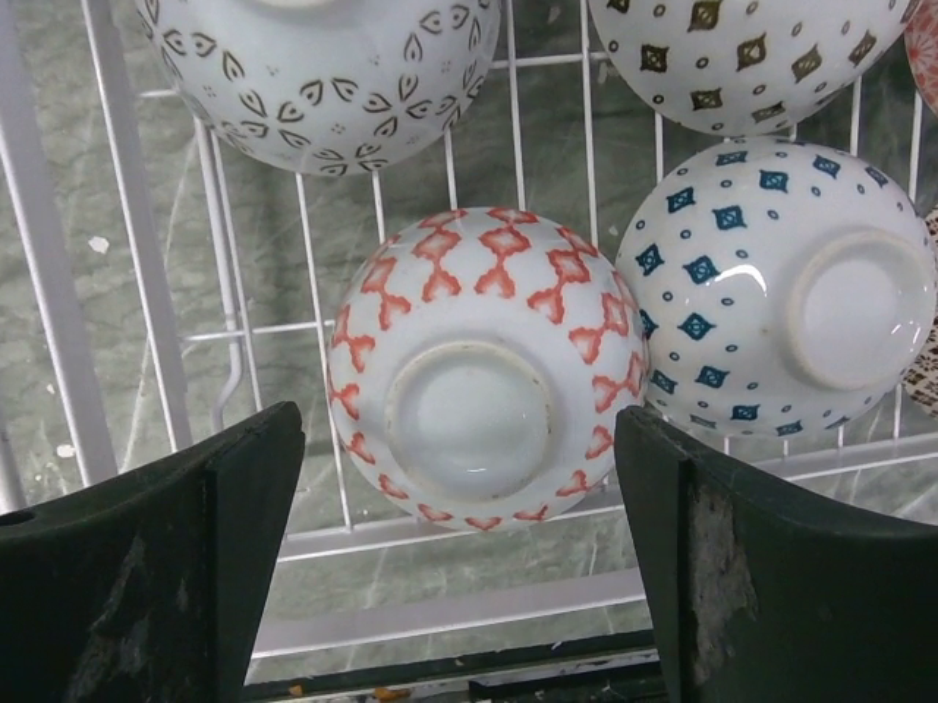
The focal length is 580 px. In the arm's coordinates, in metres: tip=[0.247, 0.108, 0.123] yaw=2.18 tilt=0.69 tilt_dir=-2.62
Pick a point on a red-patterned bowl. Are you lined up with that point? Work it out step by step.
Red-patterned bowl: pixel (484, 366)
Where the gripper would land, going straight down: (465, 398)
Gap right in the picture: about 0.005 m
Gap up in the picture: about 0.010 m
Picture right, in the arm's axes = (cos(yaw), sin(yaw)) = (cos(2.18), sin(2.18)) = (-0.572, 0.820)
Picture up, in the arm's axes = (-sin(yaw), cos(yaw)) = (-0.820, -0.572)
Move = gap right * picture right + gap up * picture up = 0.005 * (-0.572, 0.820) + 0.010 * (-0.820, -0.572) = (-0.011, -0.002) m
Target = tip + move = (0.247, 0.108) + (-0.011, -0.002) = (0.236, 0.106) m
Length of the move = sqrt((-0.011)^2 + (-0.002)^2) = 0.011 m
Lined up (within 0.02 m)? 0.011 < 0.02, so yes
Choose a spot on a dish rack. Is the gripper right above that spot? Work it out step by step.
Dish rack: pixel (425, 617)
Where the gripper would land, going straight down: (465, 398)
Gap right in the picture: about -0.012 m
Gap up in the picture: about -0.070 m
Picture right, in the arm's axes = (cos(yaw), sin(yaw)) = (cos(2.18), sin(2.18)) = (-0.572, 0.820)
Picture up, in the arm's axes = (-sin(yaw), cos(yaw)) = (-0.820, -0.572)
Move = gap right * picture right + gap up * picture up = -0.012 * (-0.572, 0.820) + (-0.070) * (-0.820, -0.572) = (0.064, 0.030) m
Target = tip + move = (0.247, 0.108) + (0.064, 0.030) = (0.311, 0.138) m
Length of the move = sqrt(0.064^2 + 0.030^2) = 0.071 m
Lined up (within 0.02 m)? 0.071 >= 0.02, so no
